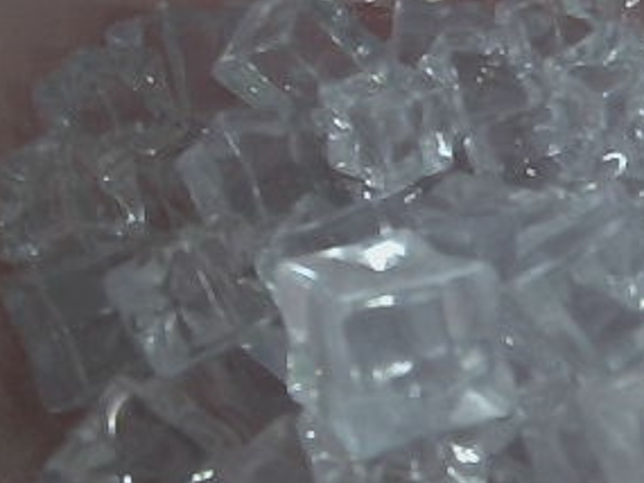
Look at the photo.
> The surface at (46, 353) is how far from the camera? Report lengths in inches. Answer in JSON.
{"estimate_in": 6.5}
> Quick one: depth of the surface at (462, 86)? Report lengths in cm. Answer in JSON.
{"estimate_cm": 19.6}
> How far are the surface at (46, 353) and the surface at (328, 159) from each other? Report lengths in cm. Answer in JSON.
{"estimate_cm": 5.9}
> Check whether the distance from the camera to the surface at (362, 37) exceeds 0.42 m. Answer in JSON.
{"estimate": false}
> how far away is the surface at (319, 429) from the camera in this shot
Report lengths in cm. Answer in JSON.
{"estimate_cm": 13.6}
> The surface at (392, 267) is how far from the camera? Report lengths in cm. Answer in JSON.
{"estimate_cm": 13.5}
